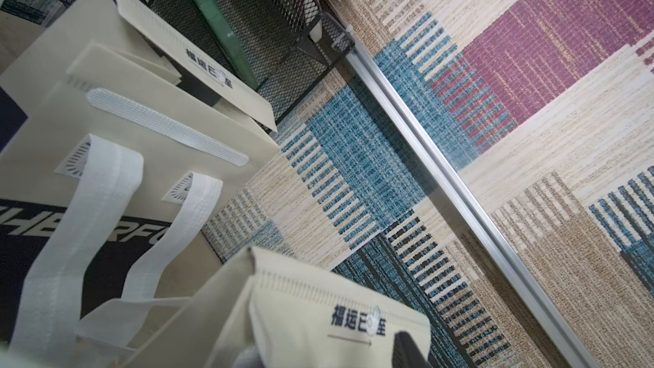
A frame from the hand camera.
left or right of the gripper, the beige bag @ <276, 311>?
Left.
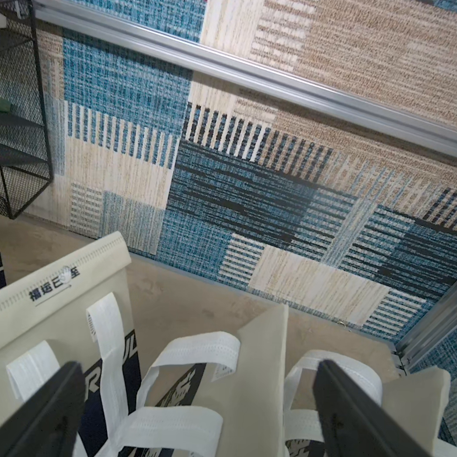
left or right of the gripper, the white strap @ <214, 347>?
Right.
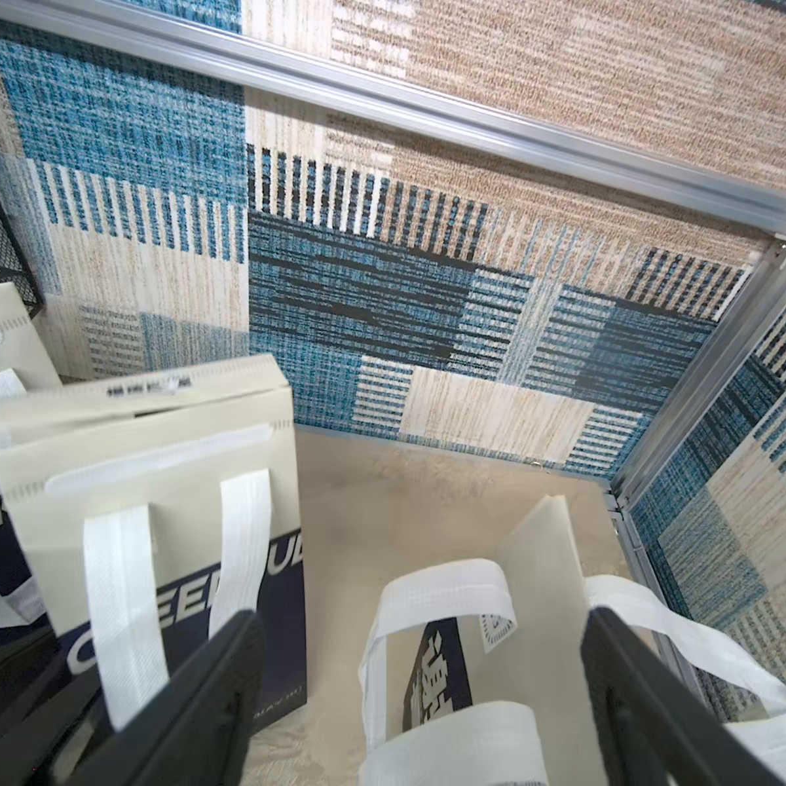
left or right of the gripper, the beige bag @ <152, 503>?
Left.
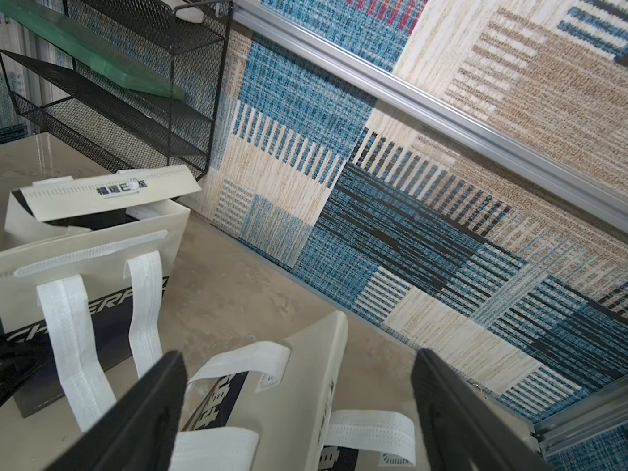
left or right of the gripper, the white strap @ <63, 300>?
Left.
